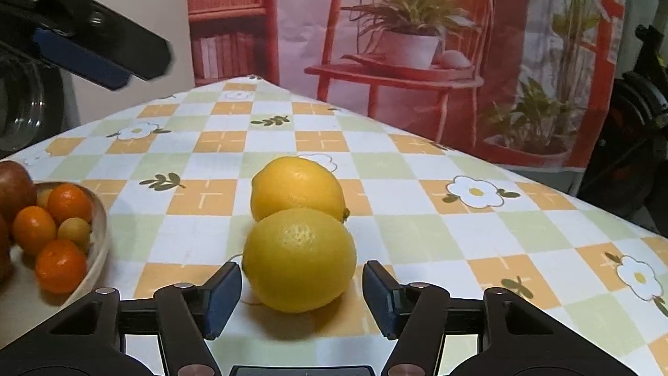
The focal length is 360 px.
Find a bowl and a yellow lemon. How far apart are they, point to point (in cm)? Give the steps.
Bowl: pixel (13, 307), depth ≈ 16.8 cm
Yellow lemon: pixel (298, 261), depth ≈ 16.7 cm
Offset across the image ≈ 19.4 cm
Depth offset = 16.8 - 16.7 = 0.1 cm
Distance = √(offset across the image² + depth offset²) = √(19.4² + 0.1²) = 19.4 cm
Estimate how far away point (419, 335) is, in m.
0.067
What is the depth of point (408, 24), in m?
0.744
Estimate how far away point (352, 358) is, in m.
0.165
